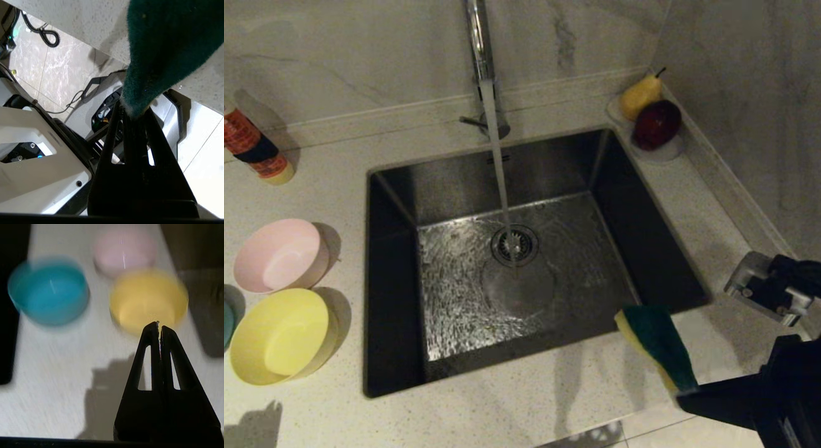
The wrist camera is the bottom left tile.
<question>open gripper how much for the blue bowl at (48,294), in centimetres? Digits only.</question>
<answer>12.0</answer>
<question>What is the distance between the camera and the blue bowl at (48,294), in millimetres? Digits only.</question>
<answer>367</answer>
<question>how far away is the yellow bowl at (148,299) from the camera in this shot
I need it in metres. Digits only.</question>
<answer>0.372</answer>
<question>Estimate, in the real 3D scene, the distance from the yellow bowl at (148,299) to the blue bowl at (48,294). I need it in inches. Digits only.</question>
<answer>7.1</answer>
